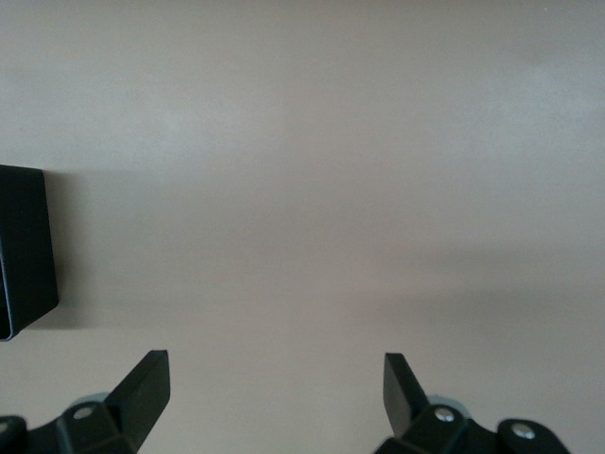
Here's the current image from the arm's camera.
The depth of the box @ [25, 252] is 0.505 metres.
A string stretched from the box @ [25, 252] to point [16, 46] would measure 0.297 metres.
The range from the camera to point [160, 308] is 0.579 metres.
